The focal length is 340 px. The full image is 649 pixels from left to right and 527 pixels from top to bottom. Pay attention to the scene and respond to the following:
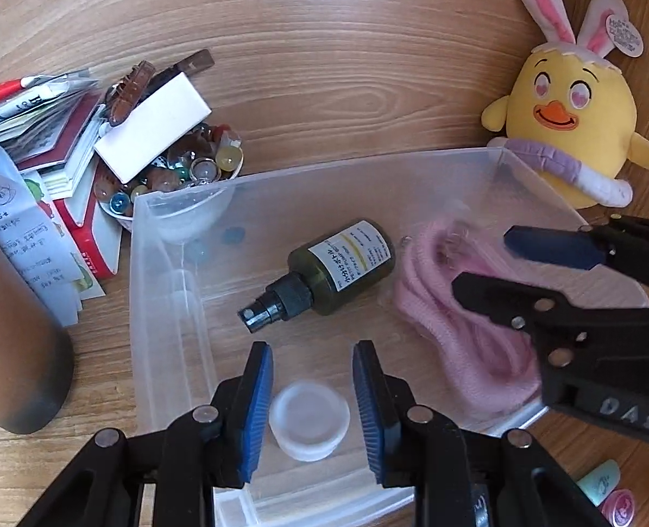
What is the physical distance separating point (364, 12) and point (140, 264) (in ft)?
0.84

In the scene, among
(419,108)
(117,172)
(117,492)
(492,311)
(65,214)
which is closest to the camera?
(117,492)

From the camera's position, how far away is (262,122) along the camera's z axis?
26.5 cm

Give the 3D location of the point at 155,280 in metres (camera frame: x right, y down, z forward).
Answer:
(-0.077, 0.008, 0.139)

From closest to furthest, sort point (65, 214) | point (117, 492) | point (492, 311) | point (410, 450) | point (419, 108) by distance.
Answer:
point (117, 492) < point (410, 450) < point (492, 311) < point (65, 214) < point (419, 108)

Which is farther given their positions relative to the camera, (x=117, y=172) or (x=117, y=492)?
(x=117, y=172)

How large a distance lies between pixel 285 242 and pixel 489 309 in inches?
5.13

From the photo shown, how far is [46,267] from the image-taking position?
0.16 meters

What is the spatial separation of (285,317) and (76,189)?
0.15 meters

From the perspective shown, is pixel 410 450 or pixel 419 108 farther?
pixel 419 108

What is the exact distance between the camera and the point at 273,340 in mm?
187

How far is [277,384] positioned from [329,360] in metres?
0.03

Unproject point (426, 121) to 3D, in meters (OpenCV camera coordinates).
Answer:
(0.110, -0.152, 0.324)

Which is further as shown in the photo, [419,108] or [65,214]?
[419,108]

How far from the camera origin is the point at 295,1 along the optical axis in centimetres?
19.8

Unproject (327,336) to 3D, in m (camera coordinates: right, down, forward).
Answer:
(0.002, 0.042, 0.191)

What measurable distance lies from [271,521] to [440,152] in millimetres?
232

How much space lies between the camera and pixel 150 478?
0.06 meters

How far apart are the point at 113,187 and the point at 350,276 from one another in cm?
16.1

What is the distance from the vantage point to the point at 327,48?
0.24 metres

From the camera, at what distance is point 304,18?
211 millimetres

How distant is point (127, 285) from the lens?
20.6cm

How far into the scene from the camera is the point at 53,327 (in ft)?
0.48
